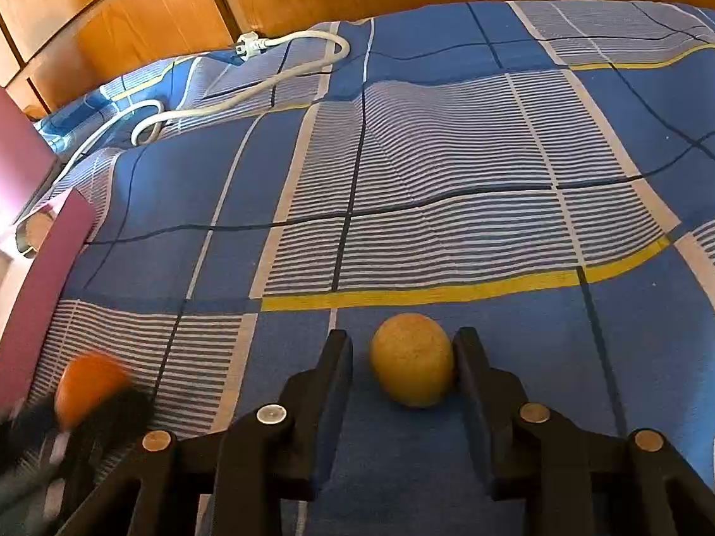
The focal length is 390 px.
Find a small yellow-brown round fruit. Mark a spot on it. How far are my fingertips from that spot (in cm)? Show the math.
Where the fingertips would meet: at (404, 343), depth ~ 12.9 cm
Small yellow-brown round fruit: at (411, 349), depth ~ 10.5 cm
Ahead = object depth - fingertip depth = 10.5 - 12.9 = -2.4 cm
Right of the fingertips ~ 0.2 cm
Down from the fingertips ~ -0.5 cm
Distance = sqrt(ahead**2 + right**2 + down**2) = sqrt((-2.4)**2 + 0.2**2 + (-0.5)**2) = 2.5 cm
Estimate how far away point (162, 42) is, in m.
0.359
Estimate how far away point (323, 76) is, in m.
0.269
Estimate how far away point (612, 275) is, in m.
0.123
